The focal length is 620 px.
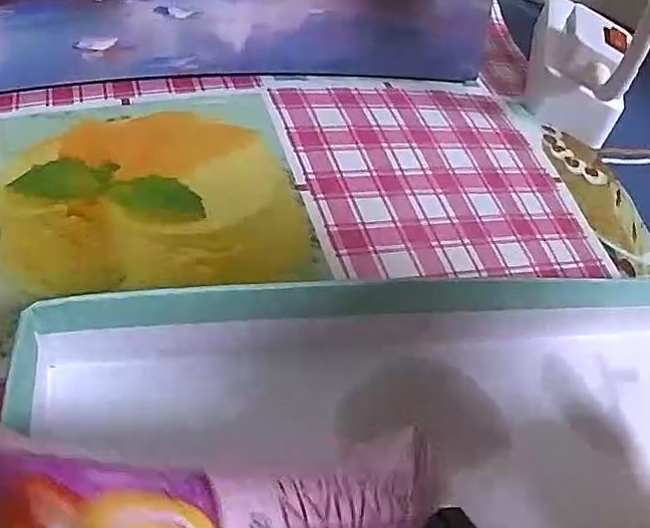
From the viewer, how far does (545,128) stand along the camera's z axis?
0.979 ft

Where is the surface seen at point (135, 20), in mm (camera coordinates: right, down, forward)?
(-72, -102, 229)

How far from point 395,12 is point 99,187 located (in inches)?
6.13

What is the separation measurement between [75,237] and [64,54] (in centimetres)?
9.0

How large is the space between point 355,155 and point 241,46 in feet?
0.226

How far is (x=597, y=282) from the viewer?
0.193 m

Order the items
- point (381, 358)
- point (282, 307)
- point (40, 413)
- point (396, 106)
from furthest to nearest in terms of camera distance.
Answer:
point (396, 106), point (381, 358), point (282, 307), point (40, 413)

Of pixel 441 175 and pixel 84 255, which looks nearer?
pixel 84 255

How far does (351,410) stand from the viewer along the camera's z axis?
0.570 ft

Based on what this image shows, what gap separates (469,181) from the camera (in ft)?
0.833

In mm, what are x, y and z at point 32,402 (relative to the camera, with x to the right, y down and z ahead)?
(-72, 34, 136)

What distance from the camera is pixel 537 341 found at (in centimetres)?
20.7

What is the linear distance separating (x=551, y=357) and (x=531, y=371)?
0.039 ft

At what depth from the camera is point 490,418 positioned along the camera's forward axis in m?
0.184

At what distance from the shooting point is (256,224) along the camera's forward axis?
0.211 metres

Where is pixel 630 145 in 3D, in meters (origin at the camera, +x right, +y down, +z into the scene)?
(0.176, -0.070, 0.314)

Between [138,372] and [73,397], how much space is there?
2.0 centimetres

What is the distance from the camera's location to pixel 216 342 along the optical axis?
167mm

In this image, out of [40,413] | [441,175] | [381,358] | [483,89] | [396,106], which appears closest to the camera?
[40,413]

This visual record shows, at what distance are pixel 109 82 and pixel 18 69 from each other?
0.040 metres

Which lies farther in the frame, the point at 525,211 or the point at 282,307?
the point at 525,211

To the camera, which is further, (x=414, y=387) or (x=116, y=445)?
(x=414, y=387)

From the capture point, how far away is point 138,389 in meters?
0.159
